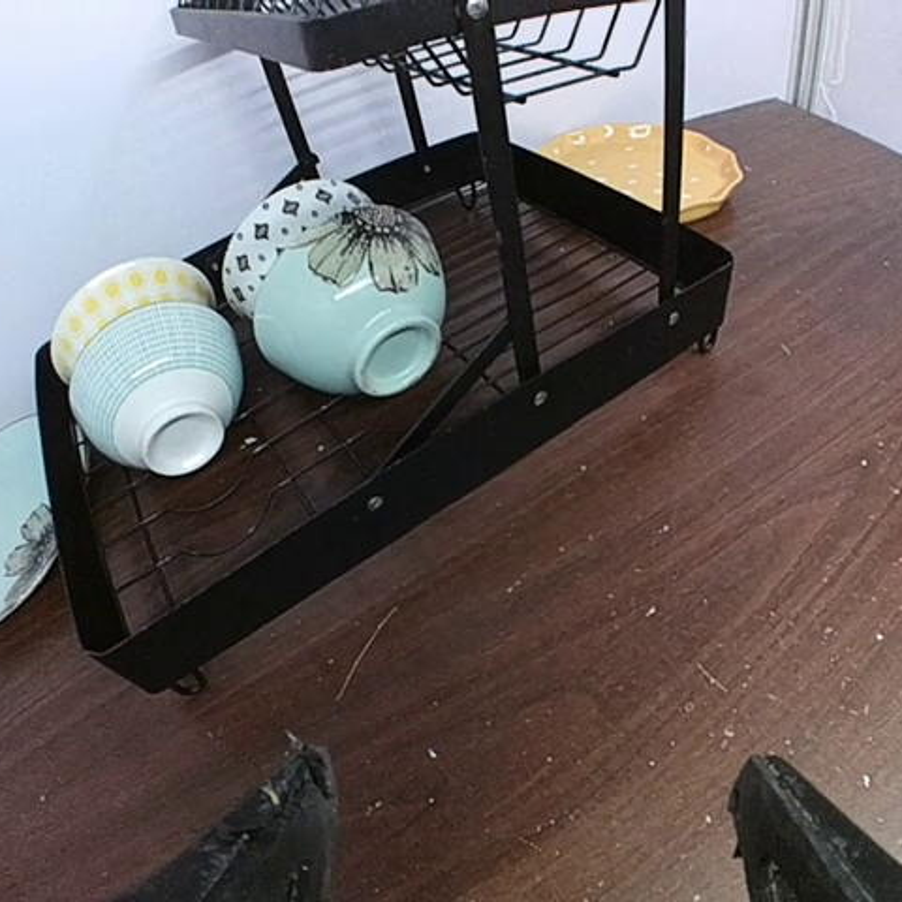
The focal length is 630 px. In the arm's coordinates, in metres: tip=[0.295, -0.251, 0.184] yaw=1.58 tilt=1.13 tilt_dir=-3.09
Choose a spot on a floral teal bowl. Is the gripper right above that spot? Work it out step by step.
Floral teal bowl: pixel (350, 305)
Going straight down, the gripper lands at: (571, 864)
Offset right in the picture ≈ -0.099 m
Offset up in the picture ≈ 0.234 m
Picture right, in the arm's axes = (cos(yaw), sin(yaw)) = (cos(1.58), sin(1.58)) = (-0.009, 1.000)
Picture up, in the arm's axes = (-sin(yaw), cos(yaw)) = (-1.000, -0.009)
Move = offset right × picture right + offset up × picture up = -0.099 × (-0.009, 1.000) + 0.234 × (-1.000, -0.009) = (-0.233, -0.101) m
Target = tip + move = (0.295, -0.251) + (-0.233, -0.101) = (0.062, -0.352) m
Length of the move = √((-0.233)² + (-0.101)²) = 0.254 m
Lined up (within 0.02 m)? 0.254 ≥ 0.02, so no
